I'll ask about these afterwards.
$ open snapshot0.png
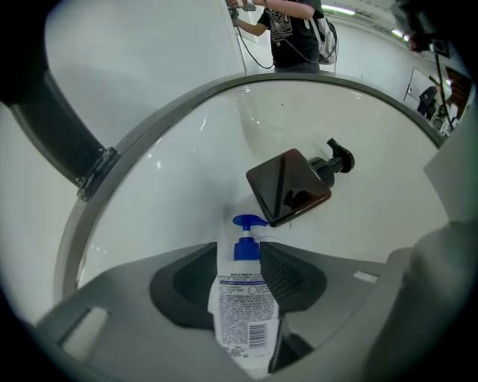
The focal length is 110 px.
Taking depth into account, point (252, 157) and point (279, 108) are 0.094 meters apart.
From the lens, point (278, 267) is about 0.064 meters away.
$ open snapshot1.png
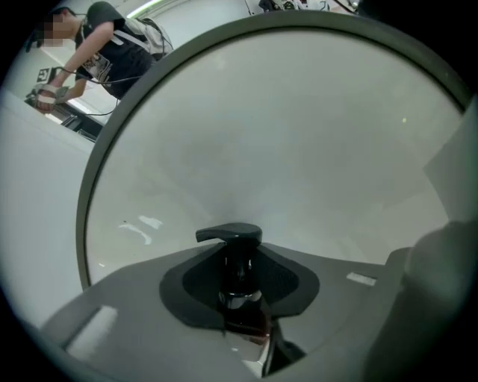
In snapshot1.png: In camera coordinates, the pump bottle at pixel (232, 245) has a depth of 0.097 meters.
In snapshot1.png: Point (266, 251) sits 0.086 meters from the camera.
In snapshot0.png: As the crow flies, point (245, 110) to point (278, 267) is 0.212 meters.
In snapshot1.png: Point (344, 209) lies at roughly 0.096 meters from the camera.
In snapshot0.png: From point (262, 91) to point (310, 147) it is 0.119 meters.
